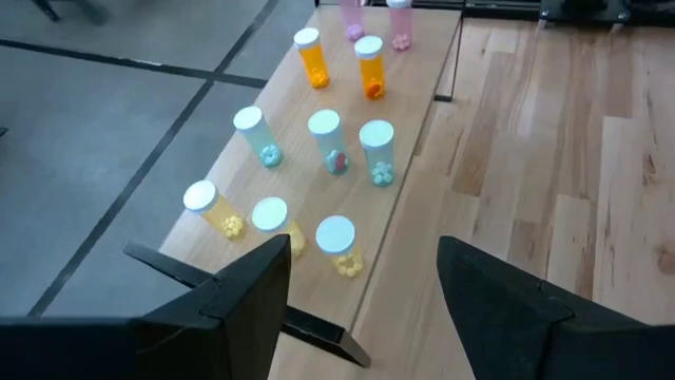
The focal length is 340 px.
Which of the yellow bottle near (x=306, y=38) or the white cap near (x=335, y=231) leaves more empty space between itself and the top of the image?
The white cap
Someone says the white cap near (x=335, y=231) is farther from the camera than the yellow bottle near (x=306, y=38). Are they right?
No
